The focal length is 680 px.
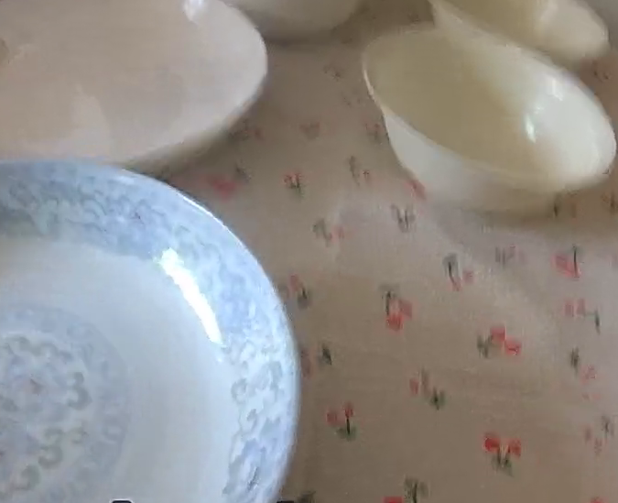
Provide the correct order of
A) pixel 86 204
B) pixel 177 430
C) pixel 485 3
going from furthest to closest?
pixel 485 3 > pixel 86 204 > pixel 177 430

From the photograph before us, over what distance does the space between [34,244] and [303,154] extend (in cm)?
14.0

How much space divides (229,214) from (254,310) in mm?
107

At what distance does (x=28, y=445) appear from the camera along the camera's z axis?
16.7cm

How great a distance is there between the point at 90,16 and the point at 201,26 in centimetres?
6.5

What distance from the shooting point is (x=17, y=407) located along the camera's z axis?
0.175 meters

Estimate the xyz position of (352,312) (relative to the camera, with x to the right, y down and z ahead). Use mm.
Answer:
(16, 22, 247)

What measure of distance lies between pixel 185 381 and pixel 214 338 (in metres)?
0.014

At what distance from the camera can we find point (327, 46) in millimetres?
377

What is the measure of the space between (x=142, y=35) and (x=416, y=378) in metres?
0.233

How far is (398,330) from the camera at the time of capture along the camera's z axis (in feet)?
0.804

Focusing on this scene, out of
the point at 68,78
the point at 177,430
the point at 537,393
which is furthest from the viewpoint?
the point at 68,78

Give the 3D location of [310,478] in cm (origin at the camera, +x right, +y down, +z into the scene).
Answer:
(0.2, 6.9, 20.0)

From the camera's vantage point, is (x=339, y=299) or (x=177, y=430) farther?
(x=339, y=299)

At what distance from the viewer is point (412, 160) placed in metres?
0.277

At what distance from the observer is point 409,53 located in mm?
316

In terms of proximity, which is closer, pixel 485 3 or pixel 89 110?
pixel 89 110

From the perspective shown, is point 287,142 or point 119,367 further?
point 287,142

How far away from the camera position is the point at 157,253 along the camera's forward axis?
0.649ft

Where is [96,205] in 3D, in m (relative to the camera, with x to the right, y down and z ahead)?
(-0.063, -0.015, 0.198)

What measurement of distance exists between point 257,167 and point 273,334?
144 mm

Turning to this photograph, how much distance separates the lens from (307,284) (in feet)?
0.833

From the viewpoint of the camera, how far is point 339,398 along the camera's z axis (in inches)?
8.72
